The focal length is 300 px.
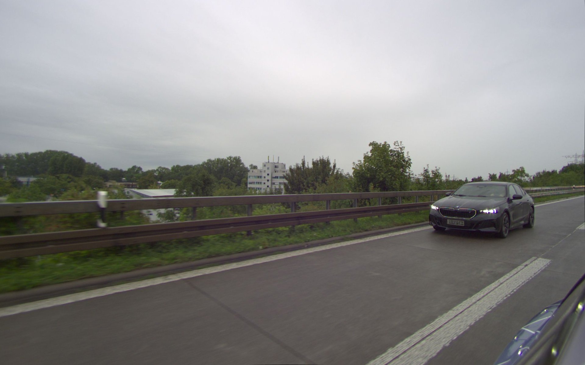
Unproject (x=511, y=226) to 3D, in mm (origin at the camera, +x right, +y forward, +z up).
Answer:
(6119, 8319, -1253)

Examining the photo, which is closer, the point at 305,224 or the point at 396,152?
the point at 305,224

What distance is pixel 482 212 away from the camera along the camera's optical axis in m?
8.11

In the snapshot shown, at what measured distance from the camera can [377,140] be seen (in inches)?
793

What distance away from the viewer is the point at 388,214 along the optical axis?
11.1 meters

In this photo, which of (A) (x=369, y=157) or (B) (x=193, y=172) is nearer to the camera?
(A) (x=369, y=157)

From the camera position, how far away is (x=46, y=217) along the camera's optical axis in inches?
188

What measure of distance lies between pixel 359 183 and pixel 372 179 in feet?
2.69

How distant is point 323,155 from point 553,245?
17.8m

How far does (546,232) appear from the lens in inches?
346

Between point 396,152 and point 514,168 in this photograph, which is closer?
point 396,152

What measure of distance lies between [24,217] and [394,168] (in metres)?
16.7

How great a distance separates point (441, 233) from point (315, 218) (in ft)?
12.4

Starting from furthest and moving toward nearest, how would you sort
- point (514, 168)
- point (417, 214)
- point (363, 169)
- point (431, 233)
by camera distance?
point (514, 168), point (363, 169), point (417, 214), point (431, 233)

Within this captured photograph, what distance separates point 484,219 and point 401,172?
35.5 feet

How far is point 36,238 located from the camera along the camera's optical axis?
425 cm

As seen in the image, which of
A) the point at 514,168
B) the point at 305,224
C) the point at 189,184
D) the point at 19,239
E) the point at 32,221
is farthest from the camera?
the point at 514,168

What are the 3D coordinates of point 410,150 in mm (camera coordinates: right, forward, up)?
(7892, 19523, 1787)

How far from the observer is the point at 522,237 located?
8.12 meters

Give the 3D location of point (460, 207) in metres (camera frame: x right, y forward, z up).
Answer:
(4.78, 8.42, -0.76)

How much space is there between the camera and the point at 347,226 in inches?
335

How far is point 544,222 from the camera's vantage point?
10.9 meters

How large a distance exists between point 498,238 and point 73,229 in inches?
379
